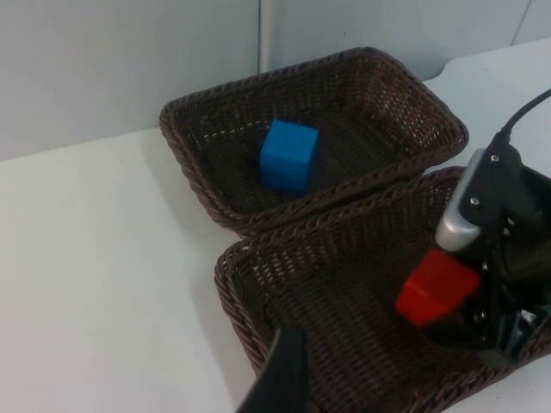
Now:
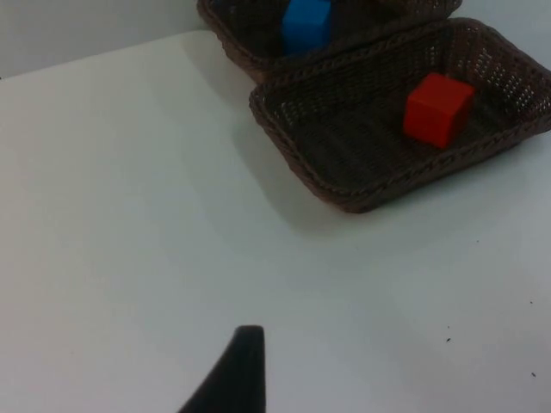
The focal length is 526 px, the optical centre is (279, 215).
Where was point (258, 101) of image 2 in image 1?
[226, 275]
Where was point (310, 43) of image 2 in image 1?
[292, 177]
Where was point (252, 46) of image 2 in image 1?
[224, 162]
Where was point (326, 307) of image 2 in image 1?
out of view
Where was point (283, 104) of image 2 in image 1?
[256, 268]
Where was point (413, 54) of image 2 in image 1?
[410, 207]
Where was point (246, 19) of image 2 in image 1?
[219, 128]
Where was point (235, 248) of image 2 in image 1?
out of view
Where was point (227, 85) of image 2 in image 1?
[191, 213]
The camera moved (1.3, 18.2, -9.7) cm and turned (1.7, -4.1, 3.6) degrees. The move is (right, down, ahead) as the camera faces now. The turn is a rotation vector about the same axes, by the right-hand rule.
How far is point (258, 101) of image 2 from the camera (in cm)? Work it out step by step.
Same point in image 1: (226, 275)
Lens distortion: small
Without the rotation = (226, 275) rotated by (-1.7, 4.1, -3.6) degrees = (268, 293)
Shift in y = 293 - 101 = 192 px
Pixels from centre = 293 - 215 = 78 px
Depth = (focal length * move down - pixels from centre * move ahead) / shift = (526 * 18.2 - 78 * (-9.7)) / 192 = (9573.2 - (-756.6)) / 192 = 10329.8 / 192 = 53.8 cm
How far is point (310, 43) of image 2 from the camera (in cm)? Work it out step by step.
Same point in image 1: (292, 177)
Lens distortion: small
Without the rotation = (292, 177) rotated by (-1.7, 4.1, -3.6) degrees = (328, 191)
Shift in y = 191 - 43 = 148 px
Pixels from centre = 191 - 215 = -24 px
Depth = (focal length * move down - pixels from centre * move ahead) / shift = (526 * 18.2 - (-24) * (-9.7)) / 148 = (9573.2 - 232.8) / 148 = 9340.4 / 148 = 63.1 cm
